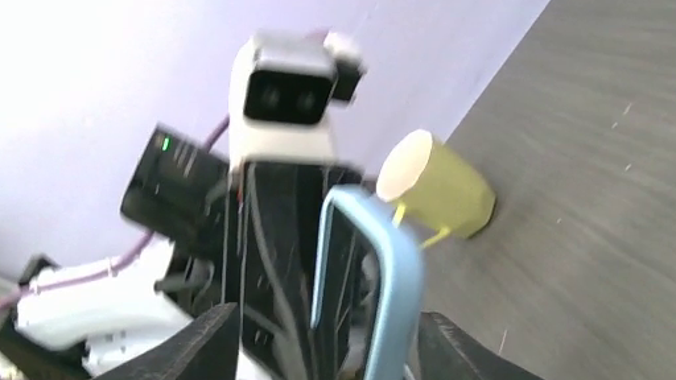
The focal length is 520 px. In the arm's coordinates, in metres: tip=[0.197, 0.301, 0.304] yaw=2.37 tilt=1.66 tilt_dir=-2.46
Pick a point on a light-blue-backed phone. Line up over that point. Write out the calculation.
Light-blue-backed phone: at (405, 260)
Where the gripper would land: below the picture
Error right in the picture ~ 0.033 m
Error up in the picture ~ -0.003 m
Picture right, in the arm's axes = (cos(yaw), sin(yaw)) = (cos(2.37), sin(2.37)) = (-0.717, 0.697)
Picture up, in the arm's axes = (-sin(yaw), cos(yaw)) = (-0.697, -0.717)
Move = error right * picture right + error up * picture up = 0.033 * (-0.717, 0.697) + (-0.003) * (-0.697, -0.717) = (-0.022, 0.025) m
Goal = tip + move = (0.197, 0.301) + (-0.022, 0.025) = (0.175, 0.326) m
Distance to move = sqrt((-0.022)**2 + 0.025**2) = 0.033 m
Lined up before moving (within 0.02 m)? 0.033 >= 0.02, so no
